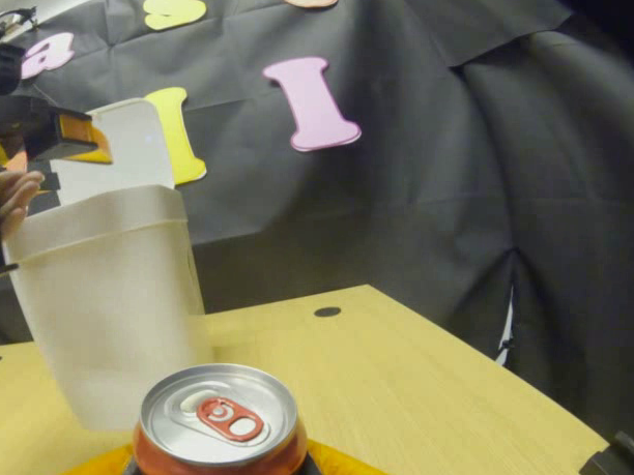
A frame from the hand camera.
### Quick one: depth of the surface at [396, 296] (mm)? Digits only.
783

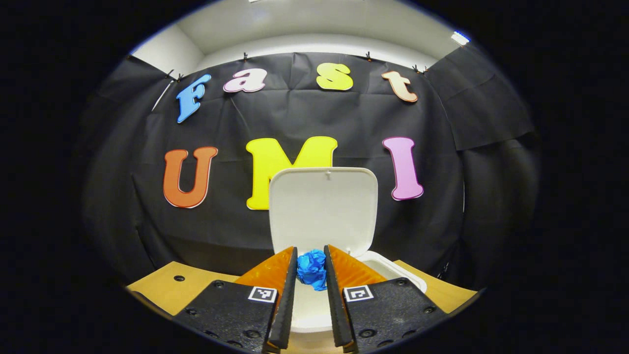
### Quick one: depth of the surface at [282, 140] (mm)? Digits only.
610

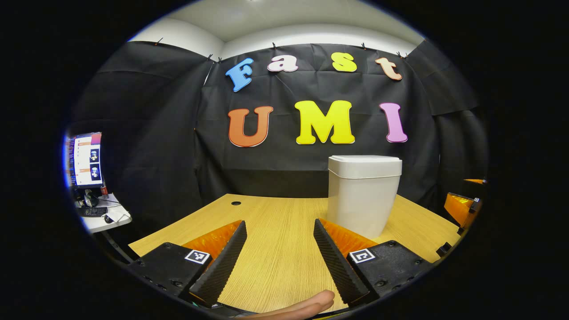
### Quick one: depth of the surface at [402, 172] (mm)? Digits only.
679

